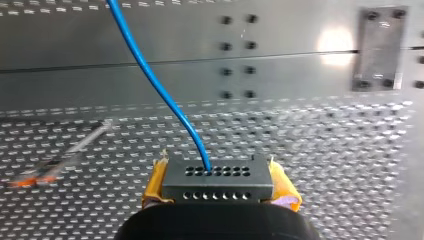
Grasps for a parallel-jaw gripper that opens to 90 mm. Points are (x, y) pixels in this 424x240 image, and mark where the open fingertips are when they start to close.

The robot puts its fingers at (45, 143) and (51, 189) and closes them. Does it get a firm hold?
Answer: Yes

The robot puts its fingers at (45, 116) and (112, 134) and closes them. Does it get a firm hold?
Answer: No

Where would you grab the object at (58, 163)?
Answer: [[41, 144], [56, 187]]

